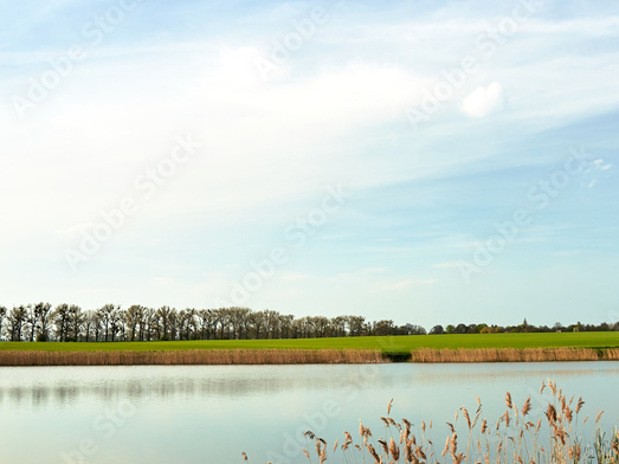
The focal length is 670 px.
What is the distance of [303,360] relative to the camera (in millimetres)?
53548

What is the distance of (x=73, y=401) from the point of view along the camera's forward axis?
29.8m

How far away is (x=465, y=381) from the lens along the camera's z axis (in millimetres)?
33381

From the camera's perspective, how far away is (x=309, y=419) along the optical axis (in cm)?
2112

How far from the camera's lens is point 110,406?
27618mm

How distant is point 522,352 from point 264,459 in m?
40.1

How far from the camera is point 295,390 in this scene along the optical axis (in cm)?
3168

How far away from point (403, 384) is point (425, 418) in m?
12.7

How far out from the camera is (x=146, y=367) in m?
53.6

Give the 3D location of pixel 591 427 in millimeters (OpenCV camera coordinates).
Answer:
(7453, 5188, 16867)

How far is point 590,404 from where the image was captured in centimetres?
2166

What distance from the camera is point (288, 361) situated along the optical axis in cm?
5329

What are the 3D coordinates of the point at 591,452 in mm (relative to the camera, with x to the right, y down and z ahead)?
(6101, 4786, 13795)

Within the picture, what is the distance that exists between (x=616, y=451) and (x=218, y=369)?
37.7 metres

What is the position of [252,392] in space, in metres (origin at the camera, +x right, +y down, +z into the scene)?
(-2.48, 7.38, 31.18)
